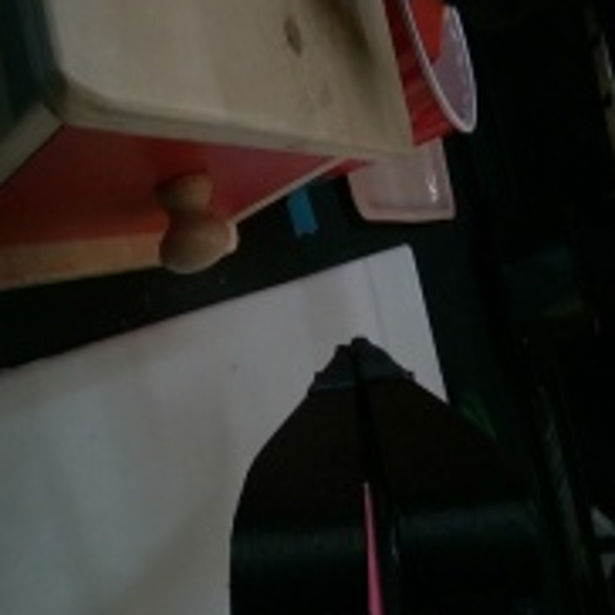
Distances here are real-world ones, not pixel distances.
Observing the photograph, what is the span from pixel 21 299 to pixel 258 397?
110 millimetres

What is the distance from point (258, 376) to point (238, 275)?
40 mm

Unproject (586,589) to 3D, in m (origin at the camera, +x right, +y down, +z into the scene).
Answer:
(0.363, 0.276, 0.663)

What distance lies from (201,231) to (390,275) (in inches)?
9.87

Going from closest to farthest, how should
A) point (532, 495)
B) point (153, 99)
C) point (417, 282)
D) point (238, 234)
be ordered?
point (532, 495), point (153, 99), point (238, 234), point (417, 282)

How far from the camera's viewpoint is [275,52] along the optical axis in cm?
13.5

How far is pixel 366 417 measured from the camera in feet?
0.362

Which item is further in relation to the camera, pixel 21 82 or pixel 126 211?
pixel 126 211

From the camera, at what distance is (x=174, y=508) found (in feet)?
0.678

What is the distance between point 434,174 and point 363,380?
0.438 meters

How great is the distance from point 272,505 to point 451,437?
3.2 cm

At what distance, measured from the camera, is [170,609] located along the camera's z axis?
197mm

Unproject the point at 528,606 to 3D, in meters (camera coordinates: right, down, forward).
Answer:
(0.031, 0.031, 0.071)

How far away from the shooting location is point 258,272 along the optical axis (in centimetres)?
28.4

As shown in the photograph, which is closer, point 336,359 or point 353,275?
point 336,359

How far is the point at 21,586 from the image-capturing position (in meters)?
0.159

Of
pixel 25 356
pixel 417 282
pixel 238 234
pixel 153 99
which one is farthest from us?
pixel 417 282

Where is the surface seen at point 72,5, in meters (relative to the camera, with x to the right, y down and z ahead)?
(-0.039, -0.038, 0.089)

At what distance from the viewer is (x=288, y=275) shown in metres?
0.305

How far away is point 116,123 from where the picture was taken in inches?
3.79

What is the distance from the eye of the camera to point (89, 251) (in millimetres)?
193

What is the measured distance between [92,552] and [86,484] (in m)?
0.016

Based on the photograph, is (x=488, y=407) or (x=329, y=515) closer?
(x=329, y=515)
